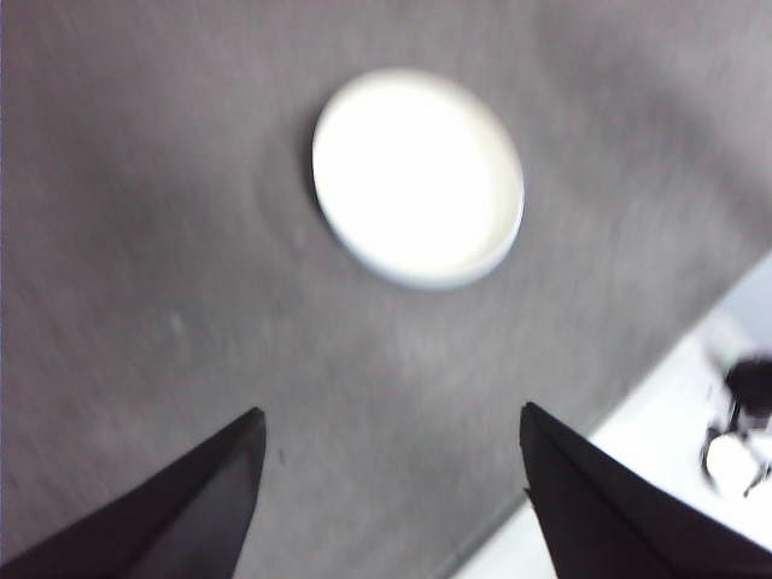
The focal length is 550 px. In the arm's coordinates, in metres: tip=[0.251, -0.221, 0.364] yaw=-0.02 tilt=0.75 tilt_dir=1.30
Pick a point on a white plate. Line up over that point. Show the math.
White plate: at (420, 177)
Where the gripper would land: (303, 477)
Offset right in the picture ≈ 0.095 m
Offset up in the picture ≈ 0.268 m
Picture right, in the arm's axes = (cos(yaw), sin(yaw)) = (cos(-0.02), sin(-0.02)) = (1.000, -0.020)
Picture up, in the arm's axes = (-sin(yaw), cos(yaw)) = (0.020, 1.000)
Move = offset right × picture right + offset up × picture up = 0.095 × (1.000, -0.020) + 0.268 × (0.020, 1.000) = (0.100, 0.266) m
Goal = tip + move = (0.251, -0.221) + (0.100, 0.266) = (0.351, 0.045) m
Distance to move = √(0.100² + 0.266²) = 0.284 m
Lined up already (within 0.02 m)? 0.284 ≥ 0.02, so no
